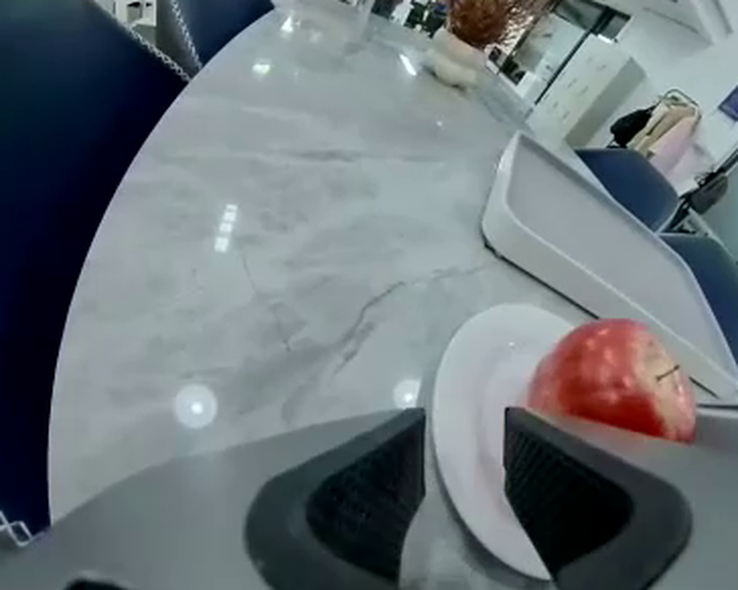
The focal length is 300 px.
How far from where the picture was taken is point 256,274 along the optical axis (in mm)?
157

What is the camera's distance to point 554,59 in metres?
3.22

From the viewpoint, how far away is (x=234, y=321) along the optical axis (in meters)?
0.14

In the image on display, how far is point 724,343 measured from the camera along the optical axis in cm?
22.7

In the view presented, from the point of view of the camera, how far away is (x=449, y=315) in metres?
0.18

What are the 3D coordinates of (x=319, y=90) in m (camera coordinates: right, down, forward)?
(-0.062, -0.208, 0.290)

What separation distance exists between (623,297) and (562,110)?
4220 mm

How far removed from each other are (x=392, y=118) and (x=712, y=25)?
13.845ft

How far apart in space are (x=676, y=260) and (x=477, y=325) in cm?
48.3

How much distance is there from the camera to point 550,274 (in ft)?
0.69

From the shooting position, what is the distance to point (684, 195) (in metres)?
1.69

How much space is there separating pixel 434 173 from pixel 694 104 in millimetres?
3532

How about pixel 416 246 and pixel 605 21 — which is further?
pixel 605 21

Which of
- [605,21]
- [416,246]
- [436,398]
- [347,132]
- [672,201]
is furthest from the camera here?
[605,21]

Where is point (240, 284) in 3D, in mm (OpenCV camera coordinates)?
(-62, -4, 152)

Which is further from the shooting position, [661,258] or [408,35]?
[408,35]

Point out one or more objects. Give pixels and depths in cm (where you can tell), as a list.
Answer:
- apple [613, 376]
- plate [475, 418]: 14.2 cm

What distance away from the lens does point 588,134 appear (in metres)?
2.89
